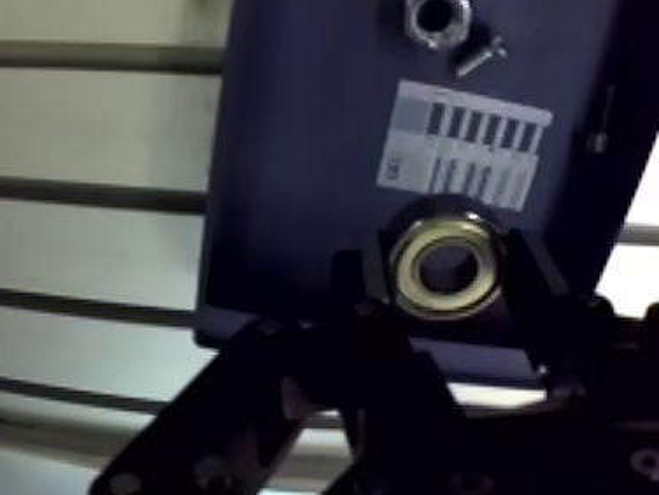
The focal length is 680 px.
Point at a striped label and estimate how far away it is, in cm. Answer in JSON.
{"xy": [465, 143], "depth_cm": 20.8}
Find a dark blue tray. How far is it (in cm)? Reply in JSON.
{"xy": [309, 118], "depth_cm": 20.6}
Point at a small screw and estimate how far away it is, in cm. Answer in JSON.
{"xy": [475, 57], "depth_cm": 19.0}
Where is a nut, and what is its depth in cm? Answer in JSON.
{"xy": [440, 18], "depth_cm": 18.5}
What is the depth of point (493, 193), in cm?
21.6
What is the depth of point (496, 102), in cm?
20.2
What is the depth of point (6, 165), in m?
0.219
